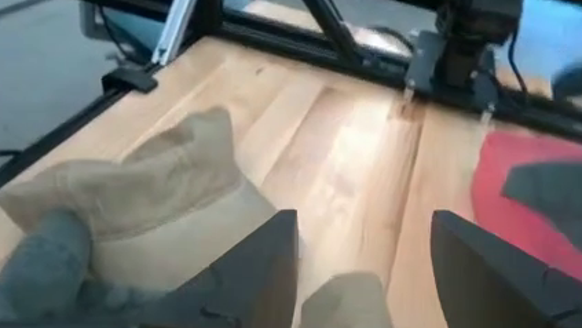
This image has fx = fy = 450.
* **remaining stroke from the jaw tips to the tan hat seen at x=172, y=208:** 18.6 centimeters
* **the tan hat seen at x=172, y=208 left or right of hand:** left
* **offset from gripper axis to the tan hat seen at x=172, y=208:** 12.0 centimeters to the left, 9.2 centimeters down
